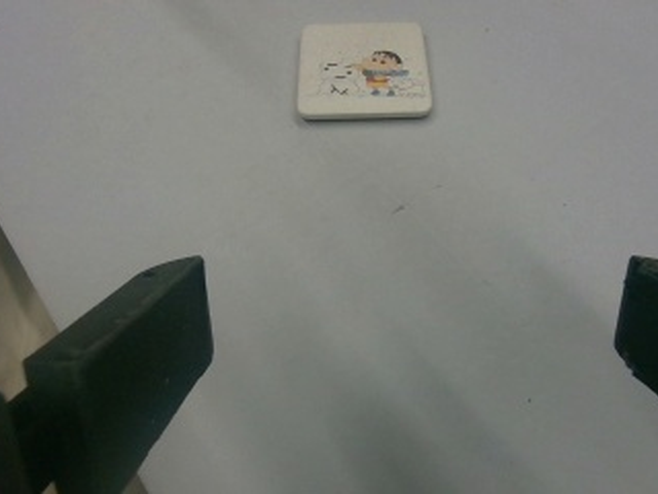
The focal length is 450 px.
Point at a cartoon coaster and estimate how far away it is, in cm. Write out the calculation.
Position in the image: (362, 68)
Edge pixels: (301, 71), (426, 71)
Size in pixels = 426 - 301 = 125 px
Actual size ≈ 5.6 cm
Depth = focal length * actual size / size in pixels = 450 * 5.6 / 125 = 20.2 cm
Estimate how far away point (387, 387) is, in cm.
14.4
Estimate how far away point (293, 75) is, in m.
0.20
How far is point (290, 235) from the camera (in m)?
0.17
